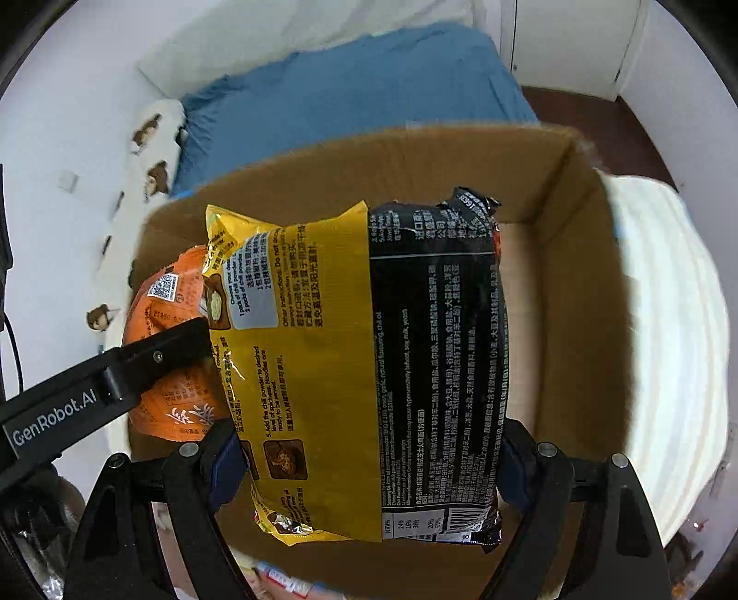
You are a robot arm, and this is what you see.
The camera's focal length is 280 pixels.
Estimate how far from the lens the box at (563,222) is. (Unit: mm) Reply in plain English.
142 mm or so.

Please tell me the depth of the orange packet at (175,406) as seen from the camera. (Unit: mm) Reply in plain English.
Roughly 107 mm.

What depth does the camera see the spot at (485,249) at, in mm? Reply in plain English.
Close to 67 mm.

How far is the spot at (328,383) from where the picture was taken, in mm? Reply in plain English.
About 75 mm.

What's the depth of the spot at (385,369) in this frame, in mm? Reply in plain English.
It's roughly 73 mm from the lens.

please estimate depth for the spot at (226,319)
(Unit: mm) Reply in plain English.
Maybe 78 mm.

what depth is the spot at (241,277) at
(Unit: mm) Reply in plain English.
75 mm from the camera.

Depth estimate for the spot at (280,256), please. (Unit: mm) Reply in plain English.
Approximately 72 mm.

